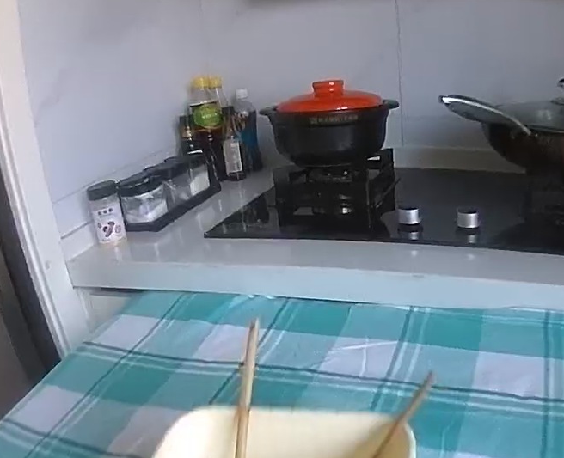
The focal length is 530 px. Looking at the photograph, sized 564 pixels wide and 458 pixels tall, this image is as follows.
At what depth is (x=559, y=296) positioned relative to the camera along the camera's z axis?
57.2cm

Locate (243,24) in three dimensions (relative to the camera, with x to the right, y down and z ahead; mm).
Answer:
(-107, -503, 1226)

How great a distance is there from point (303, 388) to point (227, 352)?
0.425 feet

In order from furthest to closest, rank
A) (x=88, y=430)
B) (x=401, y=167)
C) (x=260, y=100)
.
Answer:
(x=260, y=100), (x=401, y=167), (x=88, y=430)

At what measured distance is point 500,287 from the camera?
60.3 cm

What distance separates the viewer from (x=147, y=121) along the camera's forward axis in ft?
3.627

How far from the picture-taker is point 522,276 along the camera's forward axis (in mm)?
603

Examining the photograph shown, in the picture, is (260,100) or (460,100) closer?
(460,100)

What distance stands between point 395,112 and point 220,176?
0.416 meters

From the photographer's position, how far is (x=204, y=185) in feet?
3.704

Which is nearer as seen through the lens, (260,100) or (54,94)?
(54,94)

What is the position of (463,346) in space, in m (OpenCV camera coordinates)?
(0.206, 0.131, 0.565)

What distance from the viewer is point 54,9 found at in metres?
0.831

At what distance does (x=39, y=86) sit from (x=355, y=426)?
792 mm

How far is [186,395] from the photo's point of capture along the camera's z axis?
563mm

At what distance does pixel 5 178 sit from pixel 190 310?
39.6 cm

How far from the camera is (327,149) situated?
90.3 centimetres

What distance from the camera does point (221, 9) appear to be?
48.51 inches

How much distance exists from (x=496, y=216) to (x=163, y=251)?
0.536 metres

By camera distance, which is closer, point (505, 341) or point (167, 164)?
point (505, 341)

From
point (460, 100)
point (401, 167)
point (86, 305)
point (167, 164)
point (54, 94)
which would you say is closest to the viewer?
point (460, 100)

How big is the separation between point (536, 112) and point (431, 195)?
0.829ft

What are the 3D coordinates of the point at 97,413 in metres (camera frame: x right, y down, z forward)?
(-0.219, 0.198, 0.557)
